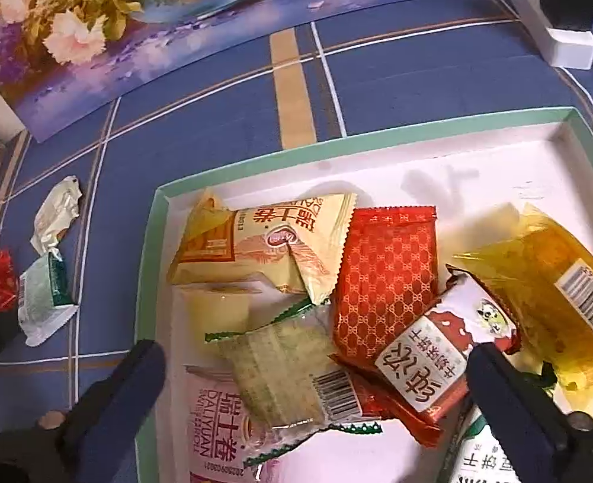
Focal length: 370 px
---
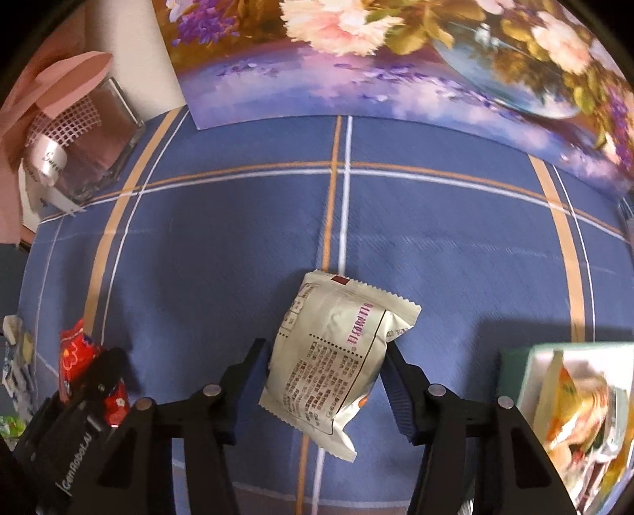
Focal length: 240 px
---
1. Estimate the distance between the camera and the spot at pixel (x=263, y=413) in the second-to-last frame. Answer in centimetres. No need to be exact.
~14 centimeters
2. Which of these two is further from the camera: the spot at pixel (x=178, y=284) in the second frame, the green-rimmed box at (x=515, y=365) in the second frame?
The spot at pixel (x=178, y=284) in the second frame
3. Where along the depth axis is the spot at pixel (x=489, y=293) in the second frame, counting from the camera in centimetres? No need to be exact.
~13 centimeters
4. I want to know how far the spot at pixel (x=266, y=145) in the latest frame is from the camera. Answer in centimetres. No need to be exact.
~18 centimeters
